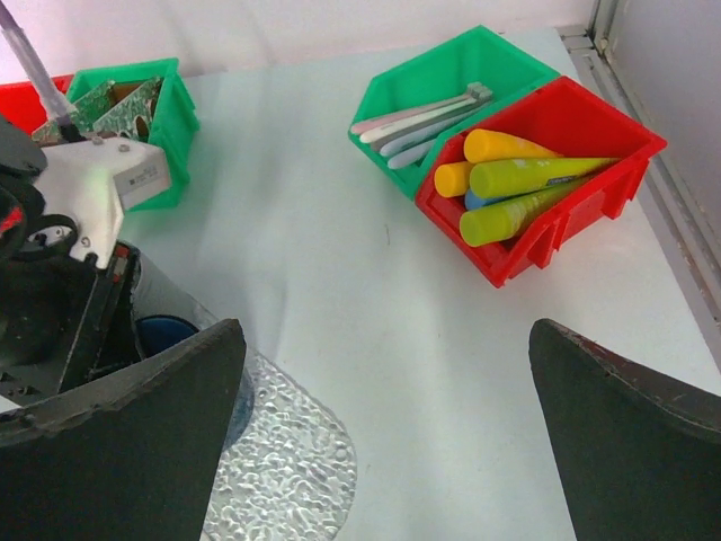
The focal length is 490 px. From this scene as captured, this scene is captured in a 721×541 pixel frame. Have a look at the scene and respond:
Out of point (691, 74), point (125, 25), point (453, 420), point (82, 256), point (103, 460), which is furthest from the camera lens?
point (125, 25)

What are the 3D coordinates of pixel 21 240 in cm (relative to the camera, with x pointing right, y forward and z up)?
(-14.2, 21.1, 1.3)

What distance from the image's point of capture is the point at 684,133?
0.498m

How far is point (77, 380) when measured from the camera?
262 millimetres

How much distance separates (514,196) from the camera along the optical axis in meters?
0.391

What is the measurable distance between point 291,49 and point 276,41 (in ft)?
0.070

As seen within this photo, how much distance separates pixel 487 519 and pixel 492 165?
258 mm

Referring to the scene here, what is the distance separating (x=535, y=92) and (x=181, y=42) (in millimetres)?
474

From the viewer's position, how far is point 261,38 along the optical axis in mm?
653

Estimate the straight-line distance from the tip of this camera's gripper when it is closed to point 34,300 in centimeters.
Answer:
18.9

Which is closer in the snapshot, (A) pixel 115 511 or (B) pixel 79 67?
(A) pixel 115 511

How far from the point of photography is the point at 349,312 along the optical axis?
1.406ft

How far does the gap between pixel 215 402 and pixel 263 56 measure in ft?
2.106

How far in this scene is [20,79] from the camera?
691mm

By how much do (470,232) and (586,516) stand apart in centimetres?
28.6

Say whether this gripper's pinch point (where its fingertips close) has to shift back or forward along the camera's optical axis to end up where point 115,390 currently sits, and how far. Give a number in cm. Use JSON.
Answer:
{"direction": "back", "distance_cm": 5.7}

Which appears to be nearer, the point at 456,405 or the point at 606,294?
the point at 456,405

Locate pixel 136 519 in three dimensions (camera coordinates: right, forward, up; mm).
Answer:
(-41, 89, -45)

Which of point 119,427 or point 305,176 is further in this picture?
point 305,176

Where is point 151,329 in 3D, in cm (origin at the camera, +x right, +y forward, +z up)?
(-15.3, 36.3, -4.4)

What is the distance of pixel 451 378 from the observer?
38.1cm

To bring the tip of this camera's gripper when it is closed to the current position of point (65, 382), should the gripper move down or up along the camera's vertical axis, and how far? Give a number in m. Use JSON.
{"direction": "down", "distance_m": 0.040}

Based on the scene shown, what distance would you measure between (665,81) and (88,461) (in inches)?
25.05

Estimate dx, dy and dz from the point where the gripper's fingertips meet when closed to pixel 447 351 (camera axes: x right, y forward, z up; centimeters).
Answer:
(6.5, 24.4, -4.8)

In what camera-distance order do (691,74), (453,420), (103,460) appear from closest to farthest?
(103,460) < (453,420) < (691,74)

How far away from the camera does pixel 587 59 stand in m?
0.617

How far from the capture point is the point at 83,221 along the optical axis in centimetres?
25.5
